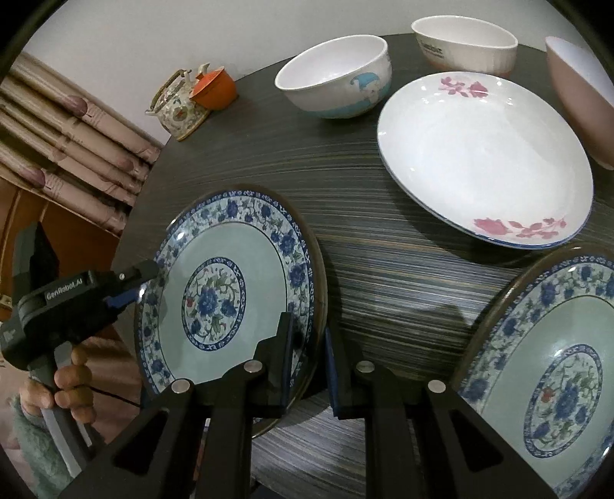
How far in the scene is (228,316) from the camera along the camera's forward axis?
0.166 meters

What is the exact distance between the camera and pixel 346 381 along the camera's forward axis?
0.071 meters

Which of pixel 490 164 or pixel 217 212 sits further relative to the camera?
pixel 217 212

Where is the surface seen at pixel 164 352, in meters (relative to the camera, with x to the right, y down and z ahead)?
(-0.130, 0.085, 0.174)

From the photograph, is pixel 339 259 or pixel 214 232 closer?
pixel 339 259

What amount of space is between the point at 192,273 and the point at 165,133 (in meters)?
0.836

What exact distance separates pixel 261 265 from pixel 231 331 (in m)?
0.054

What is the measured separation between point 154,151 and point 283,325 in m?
1.019

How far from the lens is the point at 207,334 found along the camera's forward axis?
0.170 metres

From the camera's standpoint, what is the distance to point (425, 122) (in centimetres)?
14.9

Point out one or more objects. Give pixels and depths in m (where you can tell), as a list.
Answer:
- dark round table (384,276): 0.143 m
- blue cartoon (367,80): 0.144 m
- orange cup (215,88): 0.317 m
- pink bowl (576,100)
- cream bowl (464,46)
- floral teapot (179,104): 0.346 m

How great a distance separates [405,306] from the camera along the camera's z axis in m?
0.131

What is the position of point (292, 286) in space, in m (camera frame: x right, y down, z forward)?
(-0.009, 0.016, 0.140)

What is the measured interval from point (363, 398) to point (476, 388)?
0.239 feet

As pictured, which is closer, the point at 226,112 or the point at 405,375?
the point at 405,375

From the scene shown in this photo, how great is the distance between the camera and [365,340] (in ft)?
0.445

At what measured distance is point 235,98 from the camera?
0.365m

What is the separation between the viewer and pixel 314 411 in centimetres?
13.3
